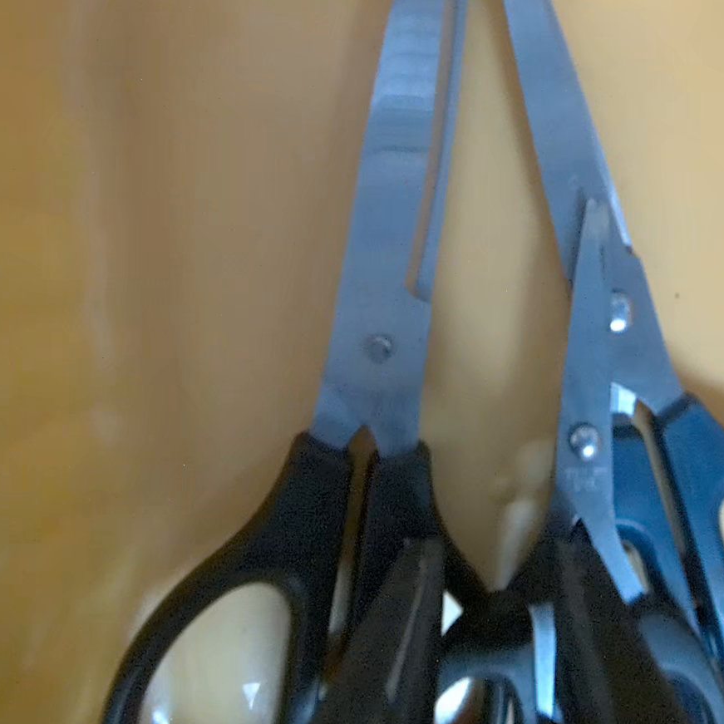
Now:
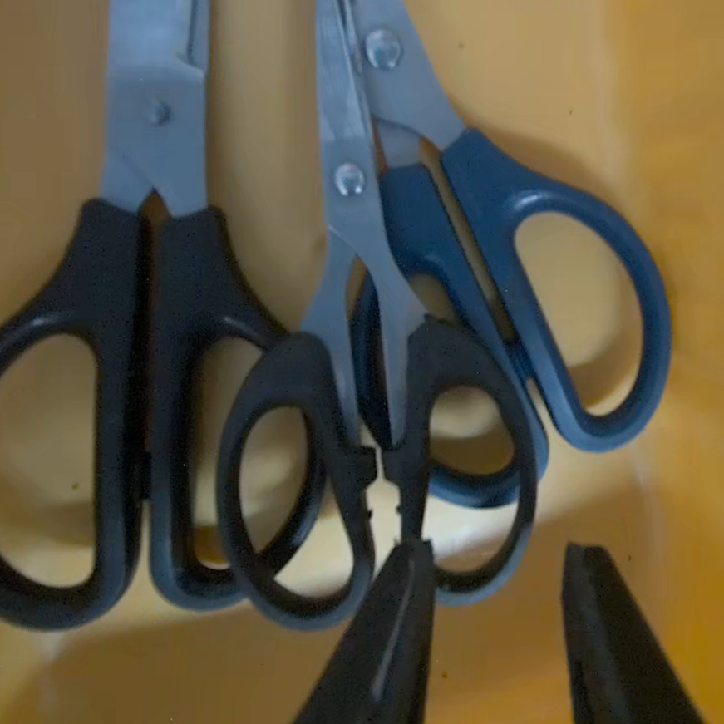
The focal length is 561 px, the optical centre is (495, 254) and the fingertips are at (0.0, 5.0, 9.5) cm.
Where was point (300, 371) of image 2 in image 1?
[504, 648]
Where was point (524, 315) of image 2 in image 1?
[722, 594]
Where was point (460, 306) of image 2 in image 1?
[658, 574]
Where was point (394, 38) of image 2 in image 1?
[631, 303]
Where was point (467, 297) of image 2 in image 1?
[666, 564]
